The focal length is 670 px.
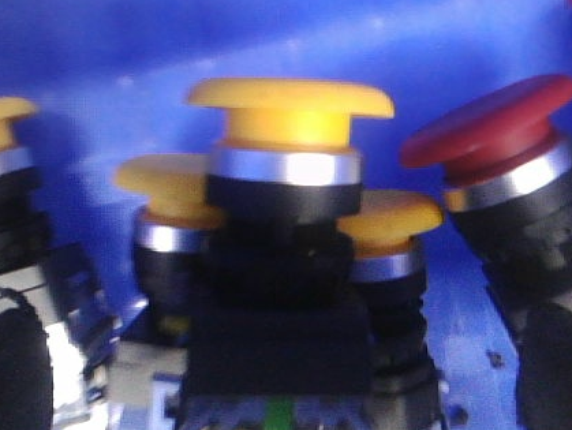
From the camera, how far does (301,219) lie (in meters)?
0.114

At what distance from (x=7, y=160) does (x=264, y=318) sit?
7.8cm

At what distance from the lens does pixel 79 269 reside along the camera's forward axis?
17.0 cm

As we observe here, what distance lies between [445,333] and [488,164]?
56mm

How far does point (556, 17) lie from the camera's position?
15.6 centimetres

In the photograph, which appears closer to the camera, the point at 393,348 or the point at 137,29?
the point at 393,348

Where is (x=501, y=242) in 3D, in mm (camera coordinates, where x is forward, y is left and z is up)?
(138, -44, -5)

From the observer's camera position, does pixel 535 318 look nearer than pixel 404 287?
Yes

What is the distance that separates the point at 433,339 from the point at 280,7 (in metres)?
0.092

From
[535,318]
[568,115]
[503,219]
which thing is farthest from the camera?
[568,115]

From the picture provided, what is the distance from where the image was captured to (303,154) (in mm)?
111

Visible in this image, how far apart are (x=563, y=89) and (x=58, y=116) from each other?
0.123 meters

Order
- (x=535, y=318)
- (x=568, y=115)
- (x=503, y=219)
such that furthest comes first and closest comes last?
(x=568, y=115) → (x=503, y=219) → (x=535, y=318)

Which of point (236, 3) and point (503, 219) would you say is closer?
point (503, 219)

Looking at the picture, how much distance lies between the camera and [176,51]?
0.172m

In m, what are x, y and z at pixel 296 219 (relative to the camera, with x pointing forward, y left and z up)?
(0.114, -0.002, -0.001)

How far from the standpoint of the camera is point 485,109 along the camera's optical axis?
131 millimetres

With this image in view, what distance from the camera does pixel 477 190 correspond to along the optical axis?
0.135m

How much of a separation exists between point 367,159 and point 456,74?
0.029 meters

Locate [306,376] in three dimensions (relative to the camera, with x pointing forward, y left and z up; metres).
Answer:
(0.116, -0.003, -0.028)

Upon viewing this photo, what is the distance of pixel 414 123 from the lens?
0.537ft

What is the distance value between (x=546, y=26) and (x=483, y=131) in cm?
4.6

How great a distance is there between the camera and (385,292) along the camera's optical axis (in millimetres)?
143
